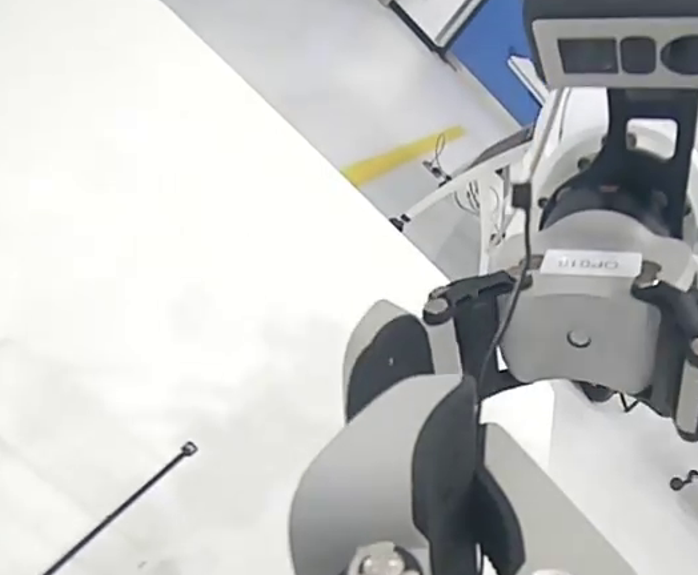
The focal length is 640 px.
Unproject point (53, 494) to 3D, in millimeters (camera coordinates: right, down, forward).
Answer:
(-115, 80, 257)

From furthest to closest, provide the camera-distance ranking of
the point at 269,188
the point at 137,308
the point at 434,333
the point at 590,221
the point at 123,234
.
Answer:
the point at 269,188 > the point at 123,234 > the point at 137,308 > the point at 590,221 > the point at 434,333

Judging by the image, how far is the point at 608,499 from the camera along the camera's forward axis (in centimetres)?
227.1

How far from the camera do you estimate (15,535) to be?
235 millimetres

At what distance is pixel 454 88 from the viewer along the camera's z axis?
15.414 feet

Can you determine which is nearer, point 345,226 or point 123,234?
point 123,234

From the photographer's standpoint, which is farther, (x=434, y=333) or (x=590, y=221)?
(x=590, y=221)

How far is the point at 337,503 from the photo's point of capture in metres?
0.09

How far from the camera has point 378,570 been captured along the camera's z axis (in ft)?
0.27

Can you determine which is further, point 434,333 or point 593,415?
point 593,415

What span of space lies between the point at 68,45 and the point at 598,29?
1.494 feet

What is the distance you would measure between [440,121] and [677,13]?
13.258 feet

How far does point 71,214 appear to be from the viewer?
394mm

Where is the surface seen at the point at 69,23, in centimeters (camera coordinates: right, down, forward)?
(-20.6, -19.4, 56.0)

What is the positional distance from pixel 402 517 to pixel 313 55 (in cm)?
353.1

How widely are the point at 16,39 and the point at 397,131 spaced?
3118mm

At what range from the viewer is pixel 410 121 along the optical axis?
375.4cm

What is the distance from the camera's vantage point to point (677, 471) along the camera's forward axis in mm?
2881

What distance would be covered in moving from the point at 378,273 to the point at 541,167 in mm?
323

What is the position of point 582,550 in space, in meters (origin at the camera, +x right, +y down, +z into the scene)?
(0.033, 0.037, 0.083)

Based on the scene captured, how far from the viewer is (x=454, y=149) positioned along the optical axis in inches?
145.18

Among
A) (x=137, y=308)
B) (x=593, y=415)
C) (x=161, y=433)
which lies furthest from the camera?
(x=593, y=415)

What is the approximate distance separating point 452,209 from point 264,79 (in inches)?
34.80
